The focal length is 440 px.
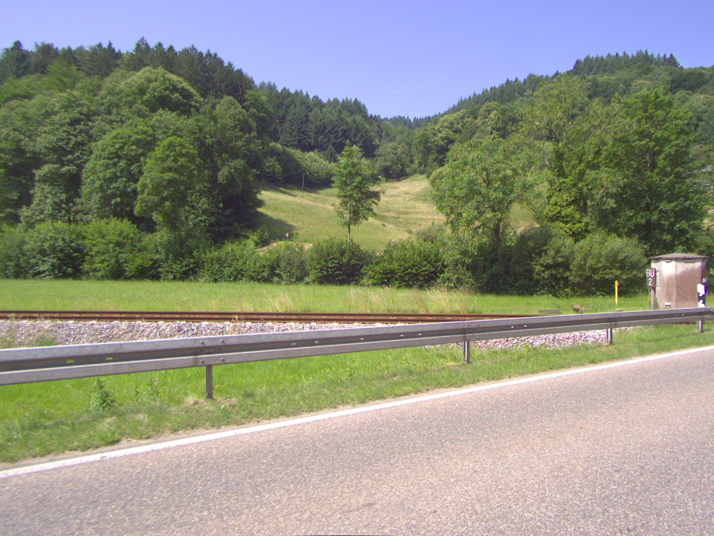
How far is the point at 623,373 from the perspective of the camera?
6449 mm

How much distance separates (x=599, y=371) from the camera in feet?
21.4

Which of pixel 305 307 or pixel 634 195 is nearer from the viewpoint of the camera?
pixel 305 307

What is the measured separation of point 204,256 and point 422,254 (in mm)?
21573

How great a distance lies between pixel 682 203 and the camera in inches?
1542

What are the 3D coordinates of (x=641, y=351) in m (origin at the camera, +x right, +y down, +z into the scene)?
(5.16, 1.46, 8.11)

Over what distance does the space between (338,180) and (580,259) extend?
67.2 feet

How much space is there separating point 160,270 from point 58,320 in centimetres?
3347

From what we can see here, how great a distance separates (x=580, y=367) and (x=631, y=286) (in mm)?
30039

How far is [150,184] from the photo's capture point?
4208 cm

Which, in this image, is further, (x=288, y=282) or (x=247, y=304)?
(x=288, y=282)

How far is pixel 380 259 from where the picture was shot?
131ft

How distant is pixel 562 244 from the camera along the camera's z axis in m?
33.5

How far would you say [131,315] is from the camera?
516 inches

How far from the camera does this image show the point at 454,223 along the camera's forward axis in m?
34.3

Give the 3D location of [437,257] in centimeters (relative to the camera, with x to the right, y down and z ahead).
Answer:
(712, -85, 3942)

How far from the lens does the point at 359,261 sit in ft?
133

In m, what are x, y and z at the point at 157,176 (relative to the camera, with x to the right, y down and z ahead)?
(-19.17, -8.47, 41.77)

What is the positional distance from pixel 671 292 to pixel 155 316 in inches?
848

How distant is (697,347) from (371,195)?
1325 inches

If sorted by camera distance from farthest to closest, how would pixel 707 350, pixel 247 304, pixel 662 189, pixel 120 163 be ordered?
pixel 120 163 > pixel 662 189 > pixel 247 304 > pixel 707 350

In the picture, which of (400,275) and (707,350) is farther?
(400,275)

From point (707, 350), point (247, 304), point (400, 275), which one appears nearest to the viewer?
point (707, 350)
